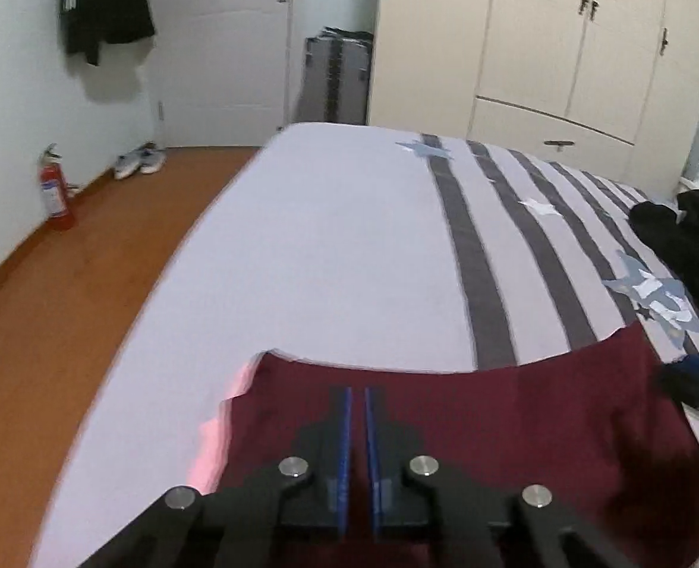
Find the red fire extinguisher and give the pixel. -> x=55, y=193
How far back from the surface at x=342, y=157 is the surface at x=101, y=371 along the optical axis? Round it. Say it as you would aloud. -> Eight inches
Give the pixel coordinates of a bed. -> x=344, y=263
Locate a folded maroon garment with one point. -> x=515, y=431
